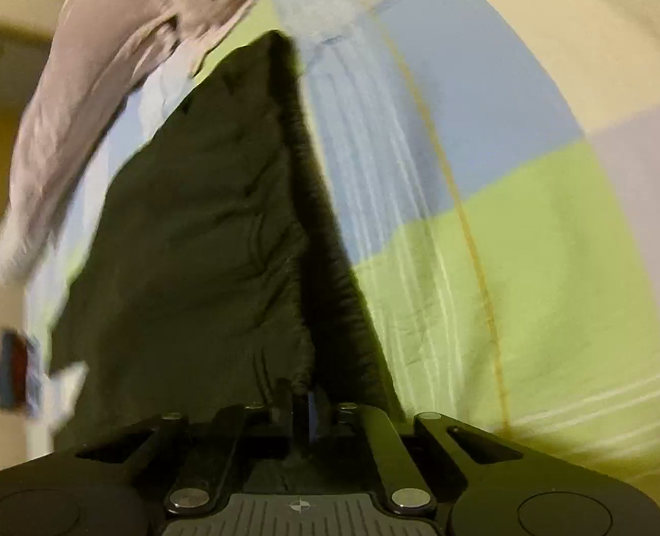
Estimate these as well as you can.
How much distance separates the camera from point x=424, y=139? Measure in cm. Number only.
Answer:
15
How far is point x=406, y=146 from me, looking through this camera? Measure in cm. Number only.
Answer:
16
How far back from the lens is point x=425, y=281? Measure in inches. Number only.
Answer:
6
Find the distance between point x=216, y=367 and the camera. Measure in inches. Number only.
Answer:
7
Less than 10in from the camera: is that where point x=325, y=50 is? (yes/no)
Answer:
yes
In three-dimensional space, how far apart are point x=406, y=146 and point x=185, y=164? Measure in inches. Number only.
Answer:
6
